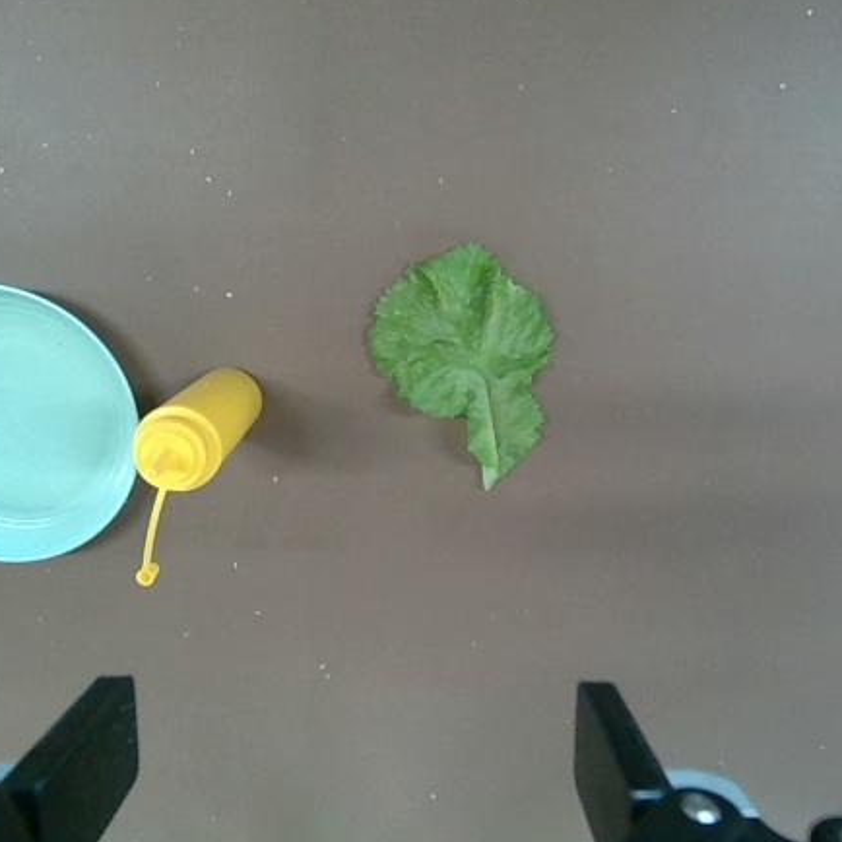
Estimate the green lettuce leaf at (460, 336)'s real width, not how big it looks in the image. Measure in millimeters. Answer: 143 mm
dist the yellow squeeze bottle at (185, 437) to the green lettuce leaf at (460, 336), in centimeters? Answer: 21.2 cm
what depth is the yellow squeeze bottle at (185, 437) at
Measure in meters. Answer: 0.388 m
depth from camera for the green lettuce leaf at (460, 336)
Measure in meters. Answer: 0.520 m
